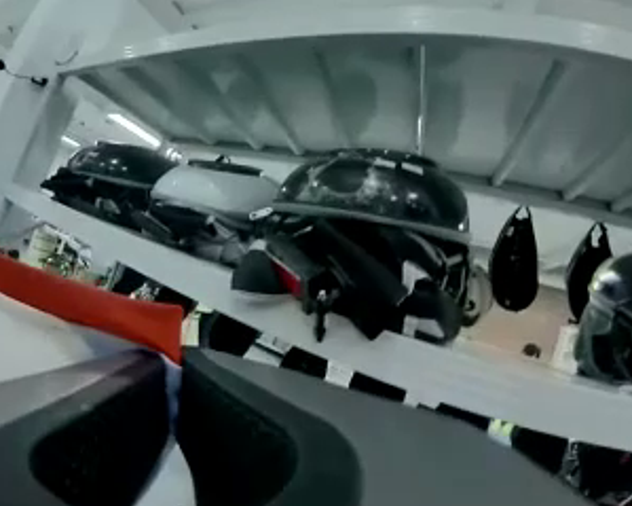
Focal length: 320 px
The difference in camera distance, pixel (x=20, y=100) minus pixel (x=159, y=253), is 14.7 cm.
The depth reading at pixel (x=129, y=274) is 114.2 cm.
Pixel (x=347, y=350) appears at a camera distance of 35.6 cm.
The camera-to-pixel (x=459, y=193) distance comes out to 45.3 cm.
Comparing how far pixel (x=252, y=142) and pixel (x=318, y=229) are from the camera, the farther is pixel (x=252, y=142).
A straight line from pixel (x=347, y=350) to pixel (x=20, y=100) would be 105.3 cm long.
